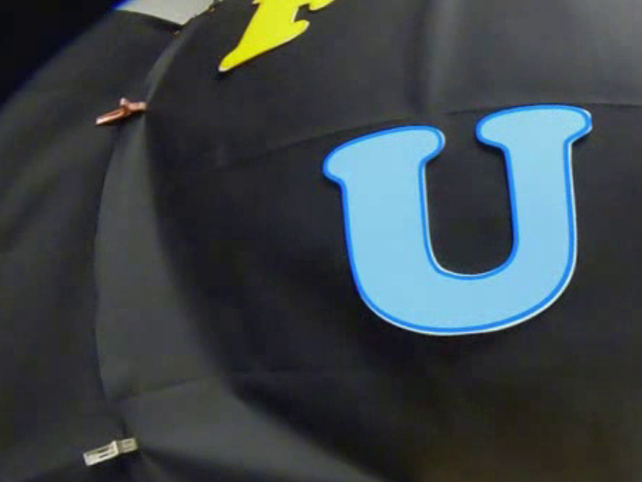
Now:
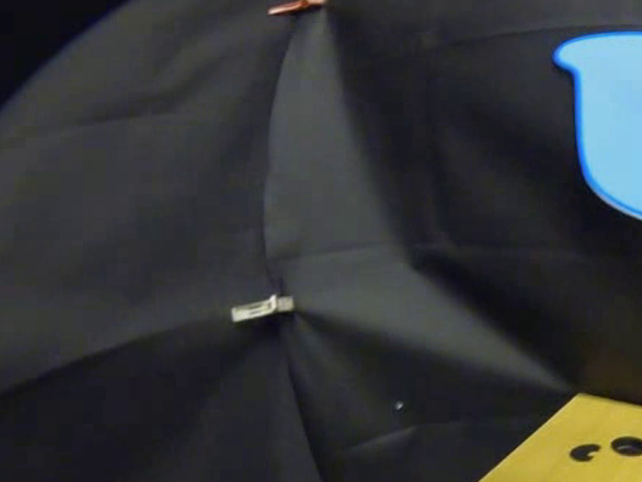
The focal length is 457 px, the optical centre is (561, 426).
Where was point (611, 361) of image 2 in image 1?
[434, 464]
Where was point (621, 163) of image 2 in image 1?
[389, 277]
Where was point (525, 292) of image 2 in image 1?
[335, 409]
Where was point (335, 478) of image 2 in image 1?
out of view
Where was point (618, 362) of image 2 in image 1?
[440, 464]
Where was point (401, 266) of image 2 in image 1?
[225, 395]
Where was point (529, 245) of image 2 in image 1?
[328, 365]
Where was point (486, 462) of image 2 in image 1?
out of view
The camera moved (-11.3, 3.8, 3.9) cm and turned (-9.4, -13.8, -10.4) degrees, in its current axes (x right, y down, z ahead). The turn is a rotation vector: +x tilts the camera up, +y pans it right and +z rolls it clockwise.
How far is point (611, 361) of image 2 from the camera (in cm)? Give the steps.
Same point in image 1: (434, 464)
Lens distortion: too large to triangulate
Depth by eye ~ 68.8 cm
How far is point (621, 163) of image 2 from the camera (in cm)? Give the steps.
Same point in image 1: (389, 277)
Lens distortion: too large to triangulate
Depth by eye ~ 46.8 cm
